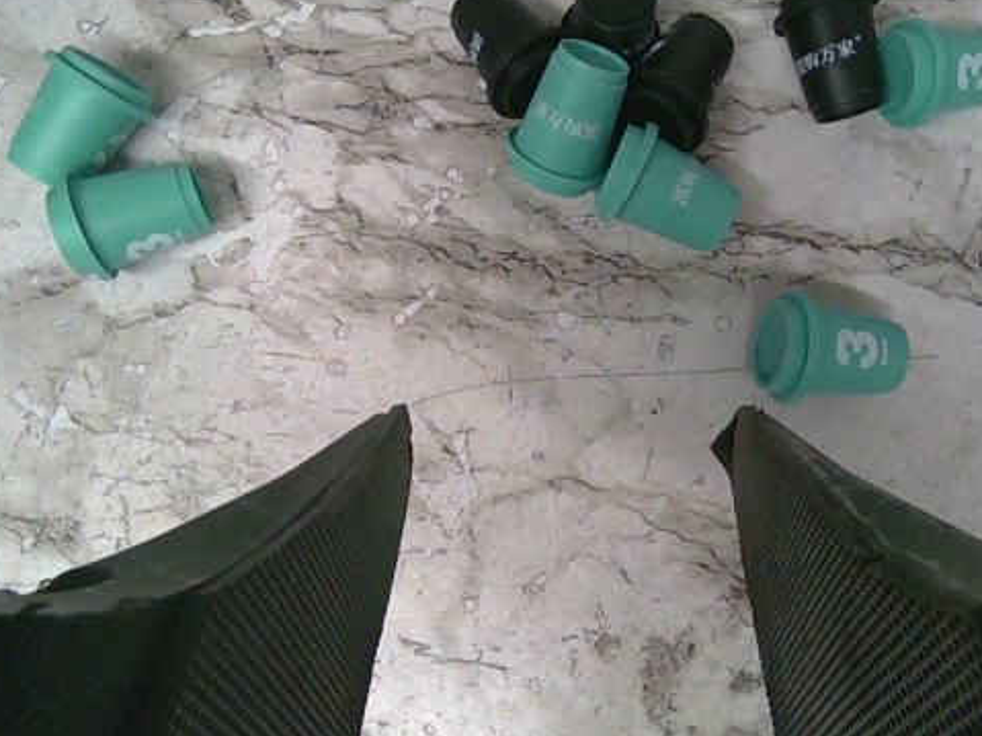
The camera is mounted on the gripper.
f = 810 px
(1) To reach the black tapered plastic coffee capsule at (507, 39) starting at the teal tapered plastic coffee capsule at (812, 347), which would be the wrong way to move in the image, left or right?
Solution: right
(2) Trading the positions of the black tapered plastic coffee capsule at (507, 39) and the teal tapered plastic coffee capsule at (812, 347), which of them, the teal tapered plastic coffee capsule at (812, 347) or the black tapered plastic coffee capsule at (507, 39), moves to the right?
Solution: the black tapered plastic coffee capsule
